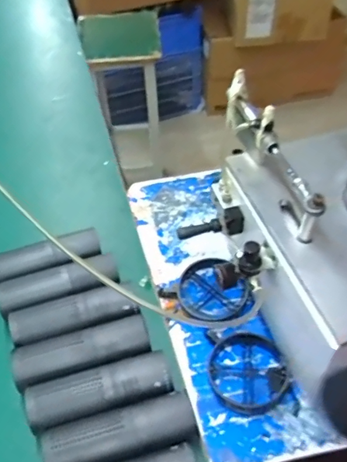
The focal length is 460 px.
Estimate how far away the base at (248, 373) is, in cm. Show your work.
Endpoints: (208, 374), (291, 374)
Real span ~ 10.3 cm
Span in the image = 291 - 208 = 83 px
Distance = focal length * real span / span in the image = 460 * 10.3 / 83 = 57.1 cm
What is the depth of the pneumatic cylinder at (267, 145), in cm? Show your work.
Endpoints: (230, 83), (315, 221)
Real span ~ 19.8 cm
Span in the image = sqrt((315 - 230)**2 + (221 - 83)**2) = 162 px
Distance = focal length * real span / span in the image = 460 * 19.8 / 162 = 56.2 cm
